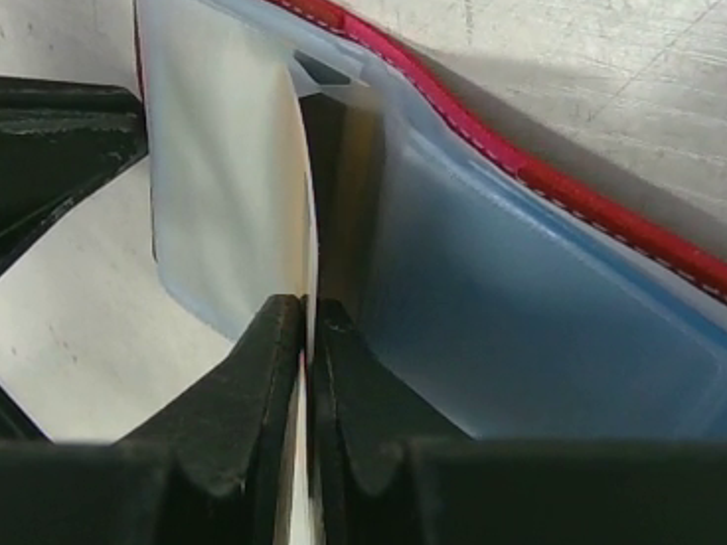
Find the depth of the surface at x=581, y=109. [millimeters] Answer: 108 millimeters
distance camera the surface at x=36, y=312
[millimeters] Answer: 353 millimeters
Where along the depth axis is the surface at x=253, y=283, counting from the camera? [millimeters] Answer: 175 millimeters
